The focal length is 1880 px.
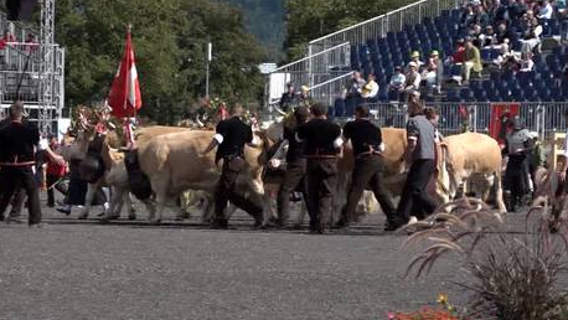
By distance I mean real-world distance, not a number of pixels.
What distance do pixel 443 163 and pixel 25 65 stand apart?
23.8 metres

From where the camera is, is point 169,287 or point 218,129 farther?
point 218,129

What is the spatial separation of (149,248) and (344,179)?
669 cm

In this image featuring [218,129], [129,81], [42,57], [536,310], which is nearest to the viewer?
[536,310]

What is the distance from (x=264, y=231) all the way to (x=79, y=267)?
7.99 meters

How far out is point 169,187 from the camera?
28808mm

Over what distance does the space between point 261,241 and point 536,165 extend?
13.0 m

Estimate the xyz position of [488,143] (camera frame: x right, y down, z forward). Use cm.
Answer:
(346, -28, 3185)

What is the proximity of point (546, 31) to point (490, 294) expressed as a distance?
123 ft

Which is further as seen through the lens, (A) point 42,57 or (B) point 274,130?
(A) point 42,57

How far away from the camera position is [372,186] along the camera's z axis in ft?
87.7

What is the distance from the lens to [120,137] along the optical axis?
31671 millimetres

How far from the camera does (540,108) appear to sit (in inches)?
1554

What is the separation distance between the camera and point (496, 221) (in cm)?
1109

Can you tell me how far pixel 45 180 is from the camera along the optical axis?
128ft

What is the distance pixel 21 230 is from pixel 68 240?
7.81ft

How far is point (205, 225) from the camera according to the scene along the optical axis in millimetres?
28465

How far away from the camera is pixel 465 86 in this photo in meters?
46.1

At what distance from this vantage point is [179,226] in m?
28.1

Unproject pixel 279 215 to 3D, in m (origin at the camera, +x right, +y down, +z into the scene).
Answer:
(-0.06, 0.82, 27.92)

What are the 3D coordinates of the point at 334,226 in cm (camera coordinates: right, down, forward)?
(74, 98, 2759)

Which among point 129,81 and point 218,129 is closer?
point 218,129

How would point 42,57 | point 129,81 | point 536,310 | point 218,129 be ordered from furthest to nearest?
point 42,57 > point 129,81 > point 218,129 > point 536,310
